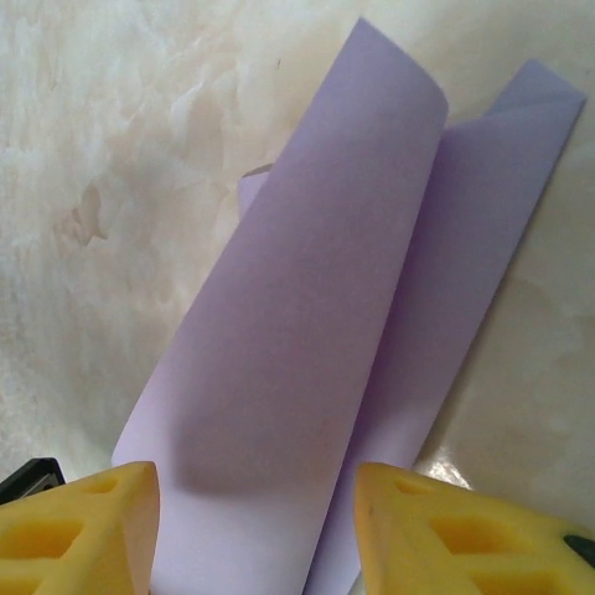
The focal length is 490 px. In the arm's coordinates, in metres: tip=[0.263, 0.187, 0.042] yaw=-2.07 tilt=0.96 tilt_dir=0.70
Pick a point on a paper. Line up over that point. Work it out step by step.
Paper: at (244, 415)
Where the gripper would land: (257, 487)
Gap right in the picture ≈ 0.001 m
Gap up in the picture ≈ 0.015 m
Picture right, in the arm's axes = (cos(yaw), sin(yaw)) = (cos(-2.07), sin(-2.07)) = (-0.479, -0.878)
Picture up, in the arm's axes = (-sin(yaw), cos(yaw)) = (0.878, -0.479)
Move = gap right × picture right + gap up × picture up = 0.001 × (-0.479, -0.878) + 0.015 × (0.878, -0.479) = (0.013, -0.008) m
Goal = tip + move = (0.263, 0.187) + (0.013, -0.008) = (0.276, 0.179) m
Distance to move = √(0.013² + (-0.008)²) = 0.015 m
Lined up to begin with (within 0.02 m)? 0.015 < 0.02, so yes
